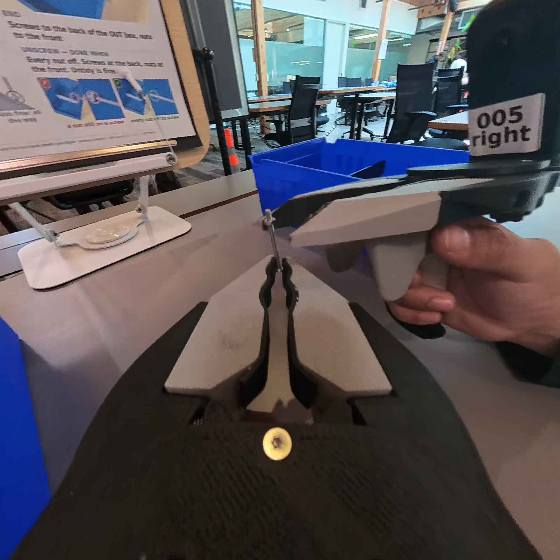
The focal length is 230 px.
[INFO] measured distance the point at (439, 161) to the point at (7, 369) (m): 0.558
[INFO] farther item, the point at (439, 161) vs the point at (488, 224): point at (439, 161)
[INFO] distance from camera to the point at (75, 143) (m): 0.251
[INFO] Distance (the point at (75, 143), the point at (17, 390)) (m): 0.242
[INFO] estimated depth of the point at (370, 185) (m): 0.146
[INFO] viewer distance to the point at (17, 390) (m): 0.171
